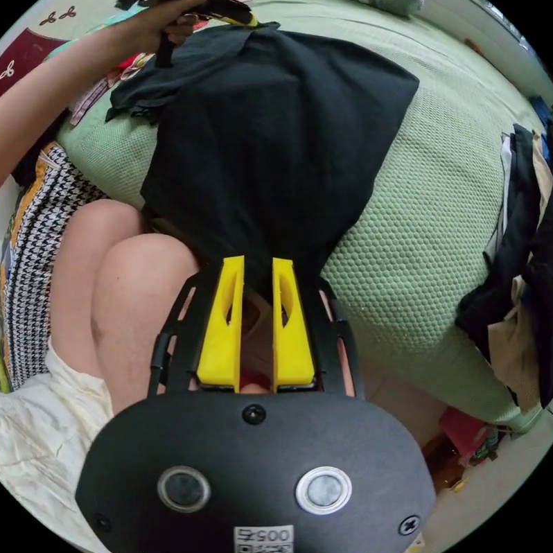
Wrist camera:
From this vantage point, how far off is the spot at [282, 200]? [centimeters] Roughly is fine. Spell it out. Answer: seventeen centimetres
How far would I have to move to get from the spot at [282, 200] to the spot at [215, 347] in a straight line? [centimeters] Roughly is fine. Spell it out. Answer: fourteen centimetres
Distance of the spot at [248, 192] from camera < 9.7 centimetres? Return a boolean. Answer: false
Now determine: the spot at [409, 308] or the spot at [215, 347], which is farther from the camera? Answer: the spot at [409, 308]
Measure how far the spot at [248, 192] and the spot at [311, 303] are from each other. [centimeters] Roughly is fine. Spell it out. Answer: thirteen centimetres
